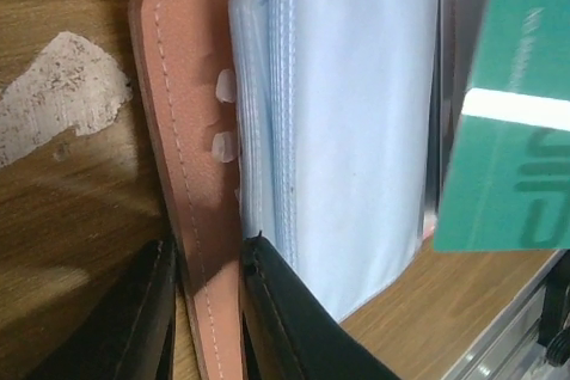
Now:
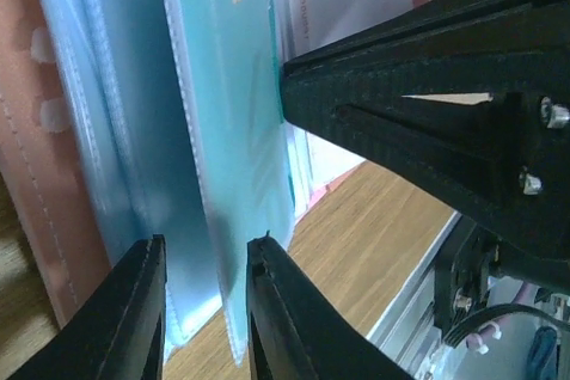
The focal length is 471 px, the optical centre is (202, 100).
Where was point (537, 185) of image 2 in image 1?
out of view
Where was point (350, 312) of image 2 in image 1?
[463, 315]
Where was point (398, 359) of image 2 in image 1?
[497, 370]
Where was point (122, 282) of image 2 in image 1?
on the gripper
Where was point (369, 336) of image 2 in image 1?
[475, 341]
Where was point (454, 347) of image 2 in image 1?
[557, 367]
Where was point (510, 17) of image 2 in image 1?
out of view
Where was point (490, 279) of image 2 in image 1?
out of view
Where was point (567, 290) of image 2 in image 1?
out of view
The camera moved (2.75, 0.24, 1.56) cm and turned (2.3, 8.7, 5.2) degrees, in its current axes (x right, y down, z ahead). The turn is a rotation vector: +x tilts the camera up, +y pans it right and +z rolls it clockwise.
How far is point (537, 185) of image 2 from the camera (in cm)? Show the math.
In image 1: out of view, so can't triangulate
Depth ≈ 10.7 cm
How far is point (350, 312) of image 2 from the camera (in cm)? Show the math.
In image 1: (463, 315)
Lens distortion: small
Corrected for the turn = (463, 315) rotated by (-2.3, -8.7, -5.2) degrees = (398, 302)
Parallax in x = 398 - 350 = 48 px
Pixels from centre = 398 - 202 = 196 px
Depth = (focal length × move right - pixels from centre × move ahead) / parallax = (471 × 2.75 - 196 × 1.56) / 48 = (1295.25 - 305.76) / 48 = 989.49 / 48 = 20.6 cm
